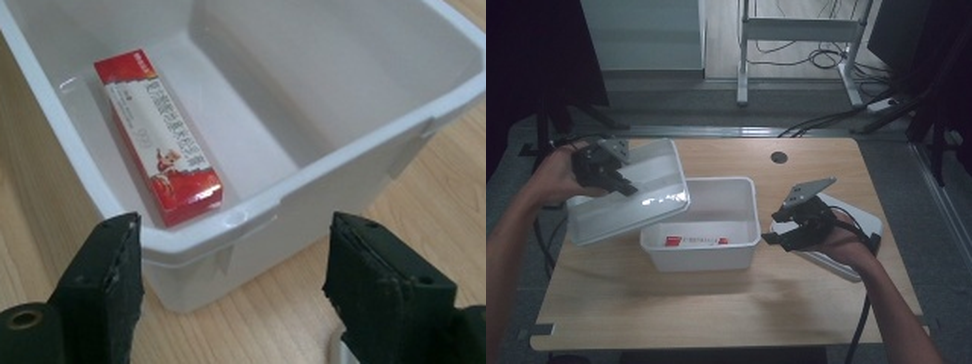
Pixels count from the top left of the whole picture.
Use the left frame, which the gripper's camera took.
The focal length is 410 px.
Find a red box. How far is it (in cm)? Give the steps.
Pixel: (157, 136)
Edge pixels: (132, 147), (184, 122)
Apparent size = √((184 − 132)² + (147 − 122)²) = 58 px
Real size ≈ 3.9 cm
Depth = focal length × real size ÷ apparent size = 410 × 3.9 ÷ 58 = 27.6 cm
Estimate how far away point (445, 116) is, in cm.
15.9
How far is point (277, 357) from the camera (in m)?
0.238
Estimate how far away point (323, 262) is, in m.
0.265
